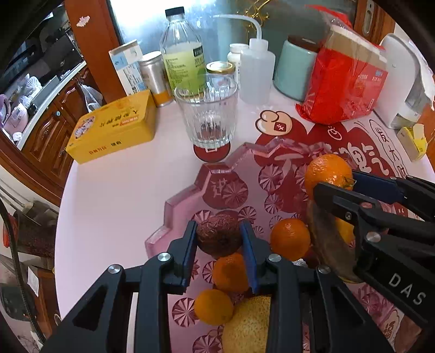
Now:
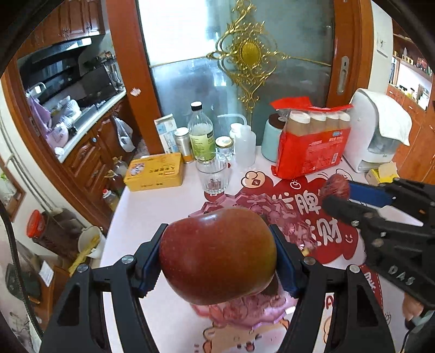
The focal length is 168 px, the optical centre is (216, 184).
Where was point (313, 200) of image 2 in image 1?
[361, 158]
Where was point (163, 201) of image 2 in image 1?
[123, 172]
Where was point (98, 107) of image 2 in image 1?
[61, 78]
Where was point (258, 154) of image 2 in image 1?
[271, 90]
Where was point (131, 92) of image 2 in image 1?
[77, 24]
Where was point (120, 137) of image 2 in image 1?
[88, 104]
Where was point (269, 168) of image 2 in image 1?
[294, 108]
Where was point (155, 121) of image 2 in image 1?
[110, 52]
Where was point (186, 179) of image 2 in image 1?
[161, 129]
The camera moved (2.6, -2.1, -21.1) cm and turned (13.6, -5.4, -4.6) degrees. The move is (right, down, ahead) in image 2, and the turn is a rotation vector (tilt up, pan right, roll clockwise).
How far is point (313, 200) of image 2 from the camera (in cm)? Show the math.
Match in image 1: (361, 158)
Lens distortion: too large to triangulate
Estimated depth ≈ 41.4 cm
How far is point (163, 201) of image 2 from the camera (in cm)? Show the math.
Match in image 1: (123, 172)
Lens distortion: too large to triangulate
Estimated depth ≈ 46.1 cm
